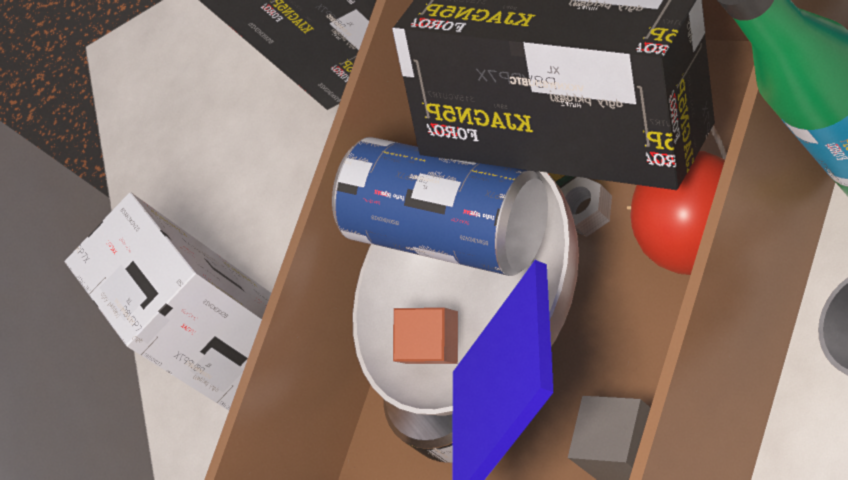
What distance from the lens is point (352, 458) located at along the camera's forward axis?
4.923 ft

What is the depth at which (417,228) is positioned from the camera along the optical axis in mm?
1391

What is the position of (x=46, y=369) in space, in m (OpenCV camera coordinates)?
(-0.294, 0.101, 1.767)

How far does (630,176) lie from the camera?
1.344 m

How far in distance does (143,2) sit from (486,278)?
1.924 metres

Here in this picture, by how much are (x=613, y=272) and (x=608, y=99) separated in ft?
0.576

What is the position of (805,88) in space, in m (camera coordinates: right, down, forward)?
(0.211, -0.084, 1.255)

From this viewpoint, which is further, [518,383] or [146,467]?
[146,467]

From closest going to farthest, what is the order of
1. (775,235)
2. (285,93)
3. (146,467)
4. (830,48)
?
(830,48) → (775,235) → (285,93) → (146,467)

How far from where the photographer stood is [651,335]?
141.9 centimetres

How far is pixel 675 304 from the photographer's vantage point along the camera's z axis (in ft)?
4.657

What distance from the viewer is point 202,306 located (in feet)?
4.693

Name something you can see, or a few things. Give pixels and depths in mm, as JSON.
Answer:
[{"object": "tile", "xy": [502, 378], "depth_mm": 1304}, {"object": "can", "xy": [440, 206], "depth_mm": 1380}]

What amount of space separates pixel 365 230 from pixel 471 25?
6.20 inches

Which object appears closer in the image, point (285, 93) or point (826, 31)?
point (826, 31)

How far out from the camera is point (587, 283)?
1.462 metres

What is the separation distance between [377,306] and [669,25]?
0.290 m

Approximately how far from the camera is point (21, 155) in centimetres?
189.8
